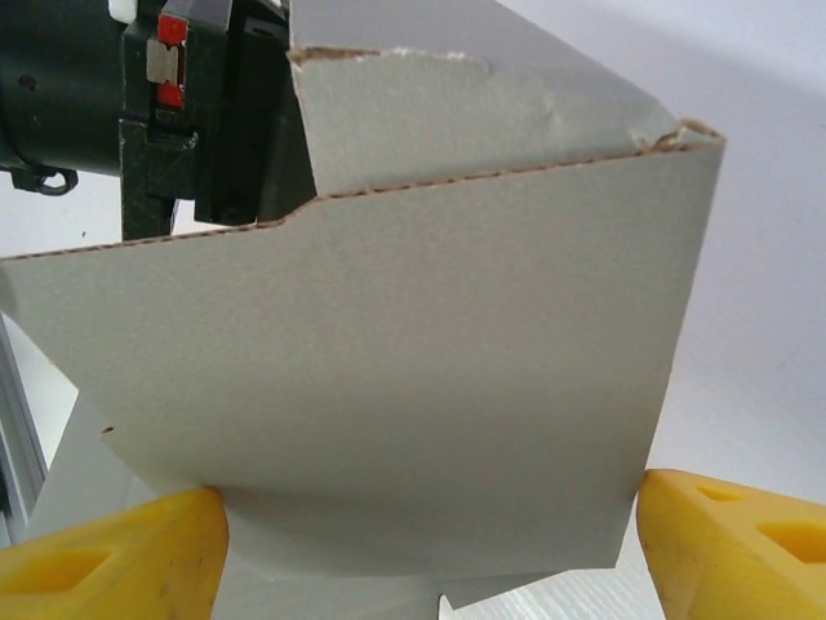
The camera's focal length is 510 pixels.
the paper box at [387, 388] vertical displacement from TCP boresight, wrist camera:
2.9 cm up
